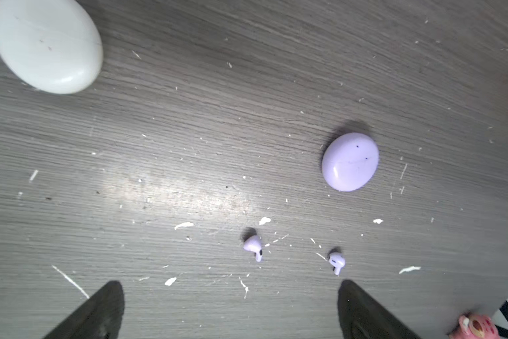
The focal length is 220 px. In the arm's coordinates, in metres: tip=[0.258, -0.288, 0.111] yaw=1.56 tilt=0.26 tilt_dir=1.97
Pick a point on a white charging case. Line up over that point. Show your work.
White charging case: pixel (45, 37)
Spot straight below the gripper: (196, 189)
Gap right in the picture ~ -0.075 m
Gap up in the picture ~ 0.099 m
Picture right, in the arm's axes = (cos(yaw), sin(yaw)) = (cos(1.56), sin(1.56)) = (0.011, 1.000)
Picture up, in the arm's axes = (-sin(yaw), cos(yaw)) = (-1.000, 0.011)
Move = gap right * picture right + gap up * picture up = -0.075 * (0.011, 1.000) + 0.099 * (-1.000, 0.011) = (-0.100, -0.074) m
Goal = tip + move = (0.258, -0.288) + (-0.100, -0.074) = (0.158, -0.362) m
Distance to move = sqrt((-0.100)**2 + (-0.074)**2) = 0.124 m
Lined up before moving (within 0.02 m)? 0.124 >= 0.02, so no
